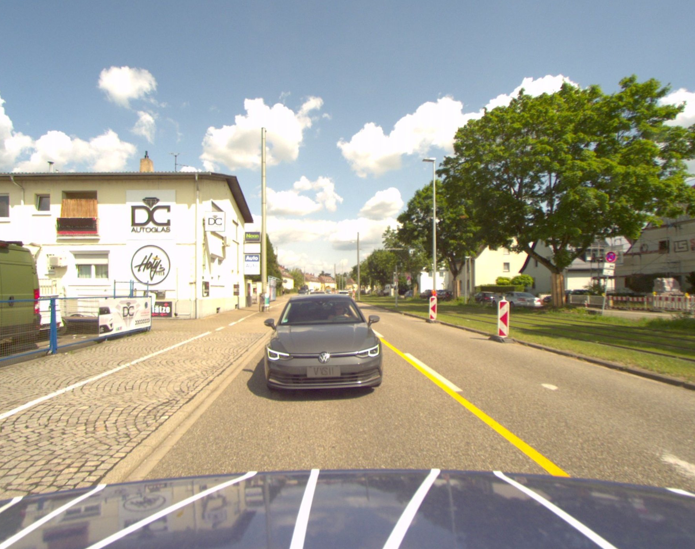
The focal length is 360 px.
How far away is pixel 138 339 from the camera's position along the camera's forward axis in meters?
10.9

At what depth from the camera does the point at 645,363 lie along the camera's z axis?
841 centimetres

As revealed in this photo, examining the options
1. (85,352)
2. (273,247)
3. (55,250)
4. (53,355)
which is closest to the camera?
(53,355)

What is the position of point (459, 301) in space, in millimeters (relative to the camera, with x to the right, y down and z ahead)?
(10541, 2698, 35295)

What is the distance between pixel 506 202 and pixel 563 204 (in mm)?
2871

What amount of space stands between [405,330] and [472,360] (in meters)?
6.05

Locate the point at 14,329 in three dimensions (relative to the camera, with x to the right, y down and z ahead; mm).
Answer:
(-7508, 1238, 7278)

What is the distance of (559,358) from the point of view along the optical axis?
8663 millimetres

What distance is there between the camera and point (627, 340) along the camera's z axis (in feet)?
39.5

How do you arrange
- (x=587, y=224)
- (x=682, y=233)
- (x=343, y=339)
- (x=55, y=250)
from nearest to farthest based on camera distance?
(x=343, y=339) < (x=55, y=250) < (x=587, y=224) < (x=682, y=233)

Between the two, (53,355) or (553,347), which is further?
(553,347)

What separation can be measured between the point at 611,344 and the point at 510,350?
3413mm

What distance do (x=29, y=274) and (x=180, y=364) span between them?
432 centimetres

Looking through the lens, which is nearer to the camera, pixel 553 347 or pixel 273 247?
pixel 553 347

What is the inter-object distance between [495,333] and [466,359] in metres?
5.26

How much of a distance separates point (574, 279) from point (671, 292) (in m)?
16.5

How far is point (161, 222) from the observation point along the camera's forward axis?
1714 centimetres

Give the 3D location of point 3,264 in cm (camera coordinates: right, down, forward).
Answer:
(-753, -23, 712)

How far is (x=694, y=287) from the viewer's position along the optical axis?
28026 mm

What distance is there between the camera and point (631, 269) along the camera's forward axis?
117ft

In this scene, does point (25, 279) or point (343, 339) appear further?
point (25, 279)

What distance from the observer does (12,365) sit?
6259 millimetres

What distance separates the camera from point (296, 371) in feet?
15.1
